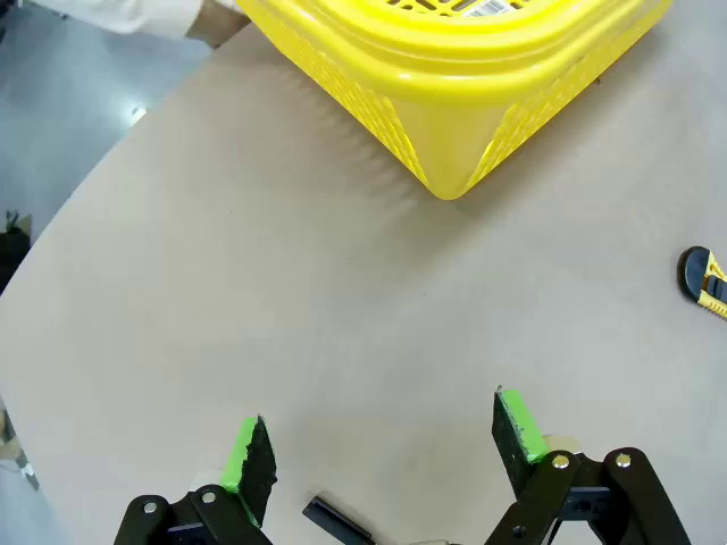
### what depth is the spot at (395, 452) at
23.3 cm

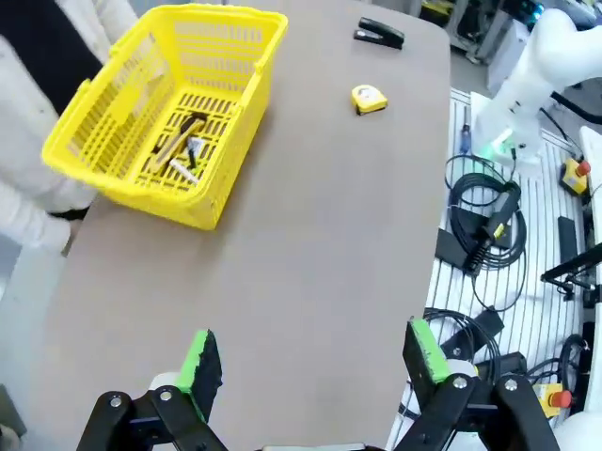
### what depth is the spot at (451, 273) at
66.3 cm

